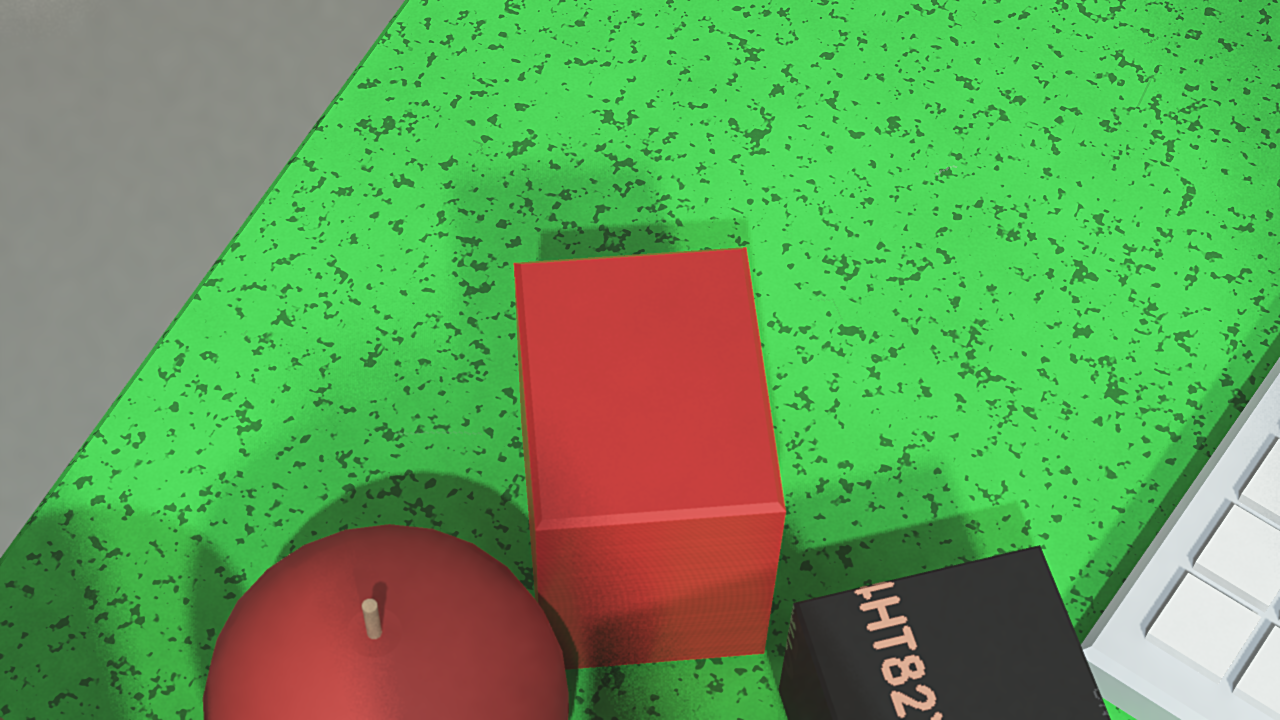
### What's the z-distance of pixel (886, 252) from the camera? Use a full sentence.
Measured from the camera, pixel (886, 252) is 0.503 metres away.

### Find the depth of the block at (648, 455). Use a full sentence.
The block at (648, 455) appears at a camera distance of 0.404 metres.

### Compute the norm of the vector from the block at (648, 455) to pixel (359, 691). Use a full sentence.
In the real scene, the block at (648, 455) and pixel (359, 691) are separated by 0.066 metres, point to point.

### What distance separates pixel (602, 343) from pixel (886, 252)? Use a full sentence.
The 3D distance between pixel (602, 343) and pixel (886, 252) comes to 0.109 metres.

